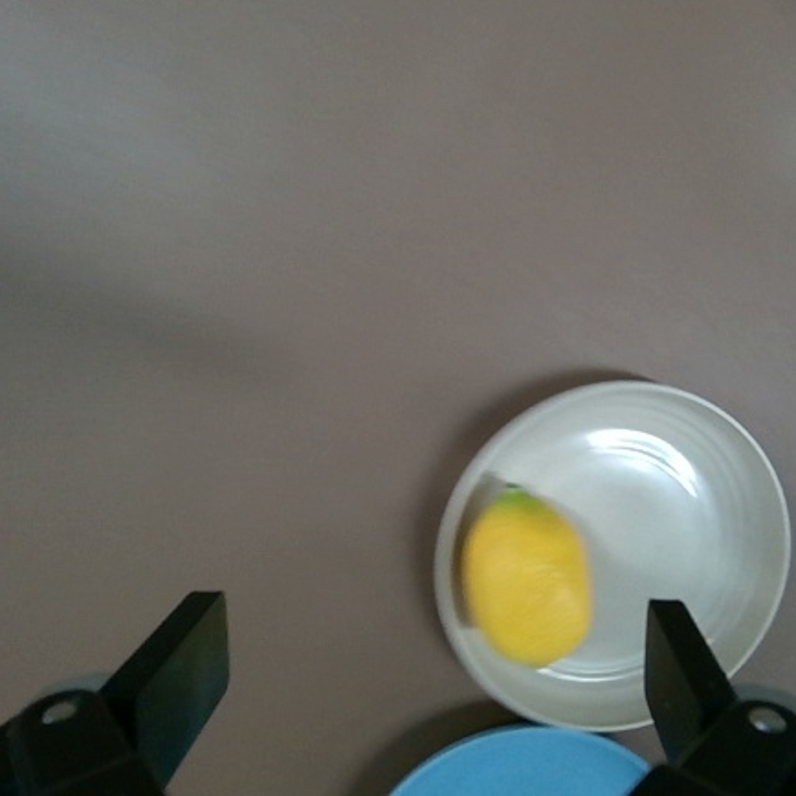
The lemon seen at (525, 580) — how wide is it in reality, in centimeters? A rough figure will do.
Just about 8 centimeters.
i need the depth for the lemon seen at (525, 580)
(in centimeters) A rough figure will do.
It's 34 centimeters away.
